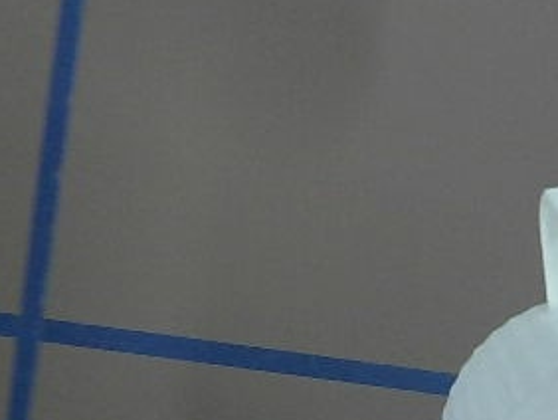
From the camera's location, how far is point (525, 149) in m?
0.376

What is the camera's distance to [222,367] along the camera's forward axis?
39.6 centimetres

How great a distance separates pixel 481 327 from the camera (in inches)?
15.10

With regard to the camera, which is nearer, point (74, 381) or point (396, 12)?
point (396, 12)

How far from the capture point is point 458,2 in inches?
14.76

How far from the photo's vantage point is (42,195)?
0.398 m

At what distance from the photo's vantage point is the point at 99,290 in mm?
399

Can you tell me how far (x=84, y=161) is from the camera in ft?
1.299

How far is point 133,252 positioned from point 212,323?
0.145 feet

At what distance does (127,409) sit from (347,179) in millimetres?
131

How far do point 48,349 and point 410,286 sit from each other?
152mm

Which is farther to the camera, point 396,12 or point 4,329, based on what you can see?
point 4,329

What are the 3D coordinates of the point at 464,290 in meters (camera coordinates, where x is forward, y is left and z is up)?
(0.383, -0.077, -0.034)

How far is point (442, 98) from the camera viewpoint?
0.379 meters

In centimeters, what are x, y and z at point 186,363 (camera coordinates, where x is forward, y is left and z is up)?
(39.7, 3.7, -6.3)

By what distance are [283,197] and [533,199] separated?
105 millimetres

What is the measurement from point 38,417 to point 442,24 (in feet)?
0.764

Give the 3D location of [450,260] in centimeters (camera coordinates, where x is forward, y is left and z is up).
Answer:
(38.3, -7.1, -2.1)

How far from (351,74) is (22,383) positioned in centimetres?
18.6

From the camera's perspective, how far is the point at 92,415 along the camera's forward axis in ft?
1.320
